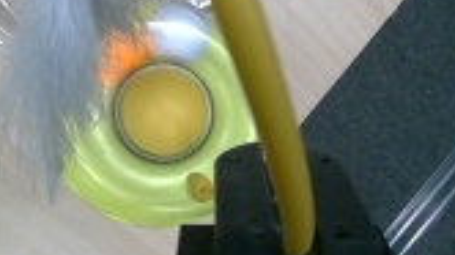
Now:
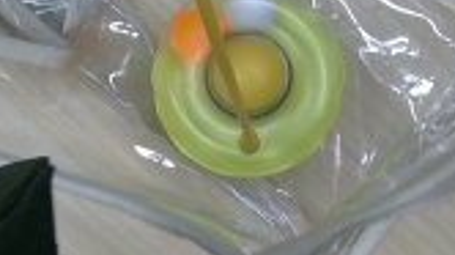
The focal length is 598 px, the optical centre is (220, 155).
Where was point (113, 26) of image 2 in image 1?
out of view
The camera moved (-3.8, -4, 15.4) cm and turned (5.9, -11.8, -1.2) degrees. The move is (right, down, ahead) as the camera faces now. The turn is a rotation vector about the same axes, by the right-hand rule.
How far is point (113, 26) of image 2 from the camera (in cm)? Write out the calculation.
Match in image 1: out of view, so can't triangulate
Depth ≈ 30.4 cm
